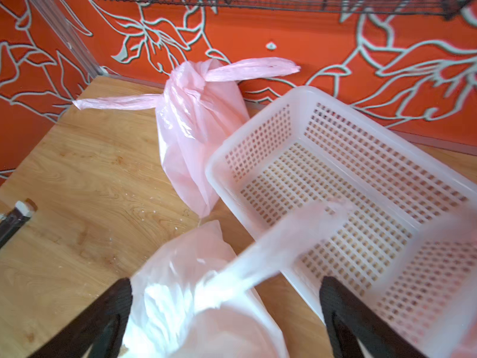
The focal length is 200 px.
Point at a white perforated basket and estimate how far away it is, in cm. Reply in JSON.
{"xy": [309, 151], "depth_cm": 43.8}
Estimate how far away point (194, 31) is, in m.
0.457
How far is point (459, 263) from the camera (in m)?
0.250
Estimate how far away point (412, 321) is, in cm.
24.6
